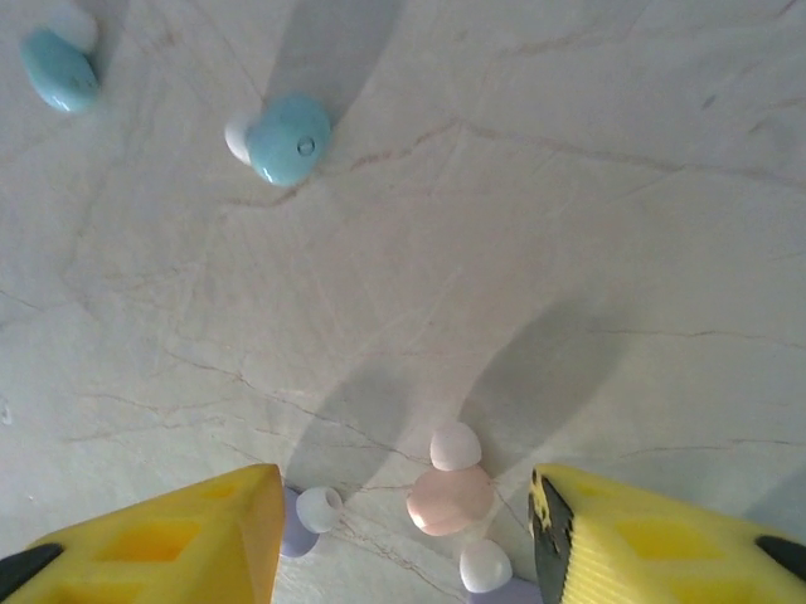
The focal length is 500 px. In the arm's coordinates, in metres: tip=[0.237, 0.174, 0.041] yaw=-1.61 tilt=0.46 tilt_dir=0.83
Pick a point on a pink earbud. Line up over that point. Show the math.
Pink earbud: pixel (451, 497)
Spot straight below the gripper: (450, 423)
Gap right in the picture ≈ 0.002 m
Gap up in the picture ≈ -0.017 m
Picture right, in the arm's axes = (cos(yaw), sin(yaw)) = (cos(-1.61), sin(-1.61)) = (-0.039, -0.999)
Picture up, in the arm's axes = (-sin(yaw), cos(yaw)) = (0.999, -0.039)
Move = gap right · picture right + gap up · picture up = 0.002 · (-0.039, -0.999) + (-0.017) · (0.999, -0.039) = (-0.017, -0.001) m
Target = tip + move = (0.237, 0.174) + (-0.017, -0.001) = (0.220, 0.173) m
Distance to move = √((-0.017)² + (-0.001)²) = 0.017 m
Already lined up (within 0.02 m)? 0.017 < 0.02, so yes
